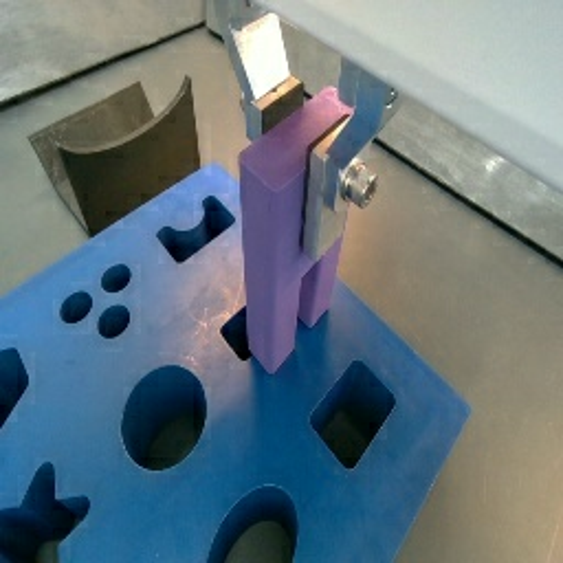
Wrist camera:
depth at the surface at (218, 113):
41 cm.
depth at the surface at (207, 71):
46 cm.
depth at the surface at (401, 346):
20 cm.
